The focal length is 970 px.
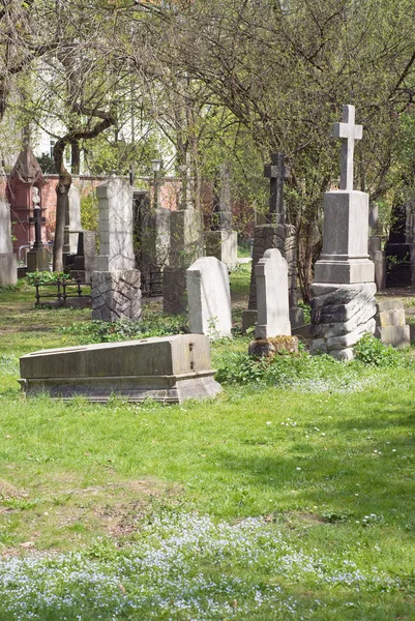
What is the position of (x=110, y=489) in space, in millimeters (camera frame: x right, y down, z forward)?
(-711, 1305, 7098)

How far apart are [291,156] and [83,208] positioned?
20756mm

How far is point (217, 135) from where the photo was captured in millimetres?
18328

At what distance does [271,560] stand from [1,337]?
1144 centimetres

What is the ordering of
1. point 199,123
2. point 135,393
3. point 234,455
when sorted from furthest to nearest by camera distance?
point 199,123, point 135,393, point 234,455

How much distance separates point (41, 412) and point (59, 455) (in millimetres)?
1666

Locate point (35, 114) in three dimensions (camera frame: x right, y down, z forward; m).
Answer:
(-3.95, -4.51, 22.34)

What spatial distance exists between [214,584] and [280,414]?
463 centimetres

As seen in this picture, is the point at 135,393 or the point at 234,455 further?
the point at 135,393

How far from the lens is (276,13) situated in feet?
56.8

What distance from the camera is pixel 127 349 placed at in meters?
9.88

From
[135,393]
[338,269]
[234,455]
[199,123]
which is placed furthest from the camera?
[199,123]

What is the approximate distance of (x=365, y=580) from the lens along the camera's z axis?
5238 millimetres

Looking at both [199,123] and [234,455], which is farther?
[199,123]

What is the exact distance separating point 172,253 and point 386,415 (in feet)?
38.7

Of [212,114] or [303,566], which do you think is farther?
[212,114]

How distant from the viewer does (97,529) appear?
6.18m

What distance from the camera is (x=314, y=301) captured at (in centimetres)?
1256

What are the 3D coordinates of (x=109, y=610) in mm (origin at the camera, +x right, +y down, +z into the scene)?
(-489, 1491, 4832)

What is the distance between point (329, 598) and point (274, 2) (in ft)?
46.7

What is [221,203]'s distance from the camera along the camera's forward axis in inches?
828

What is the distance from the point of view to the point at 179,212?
20.3 m

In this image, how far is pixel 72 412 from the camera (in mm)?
9680
